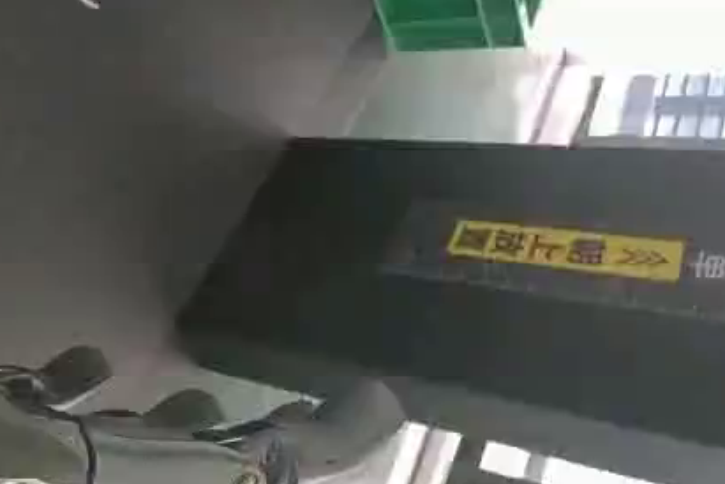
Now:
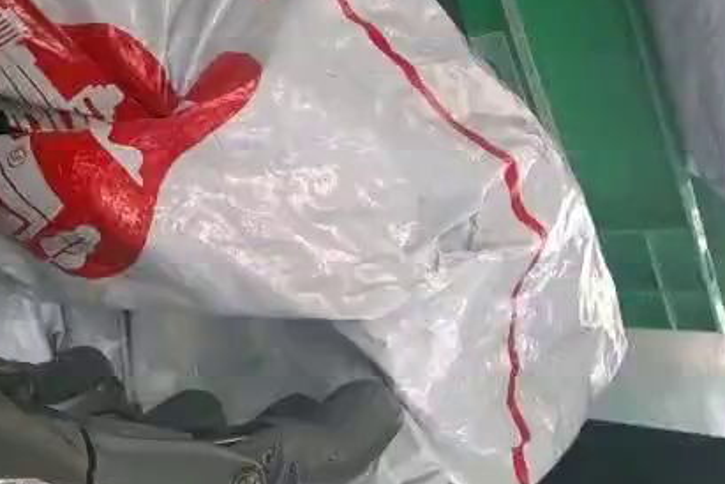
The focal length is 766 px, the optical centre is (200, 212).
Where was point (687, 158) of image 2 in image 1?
out of view
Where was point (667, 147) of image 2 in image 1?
out of view
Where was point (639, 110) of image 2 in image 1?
out of view
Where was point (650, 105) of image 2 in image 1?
out of view
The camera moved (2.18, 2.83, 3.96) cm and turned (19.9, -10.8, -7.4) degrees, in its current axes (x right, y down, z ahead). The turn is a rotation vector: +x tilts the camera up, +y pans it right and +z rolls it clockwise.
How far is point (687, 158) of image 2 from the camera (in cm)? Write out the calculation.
In image 1: out of view, so can't triangulate
Estimated depth ≈ 38.6 cm
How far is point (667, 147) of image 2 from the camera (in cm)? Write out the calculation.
In image 1: out of view, so can't triangulate
Estimated depth ≈ 38.6 cm
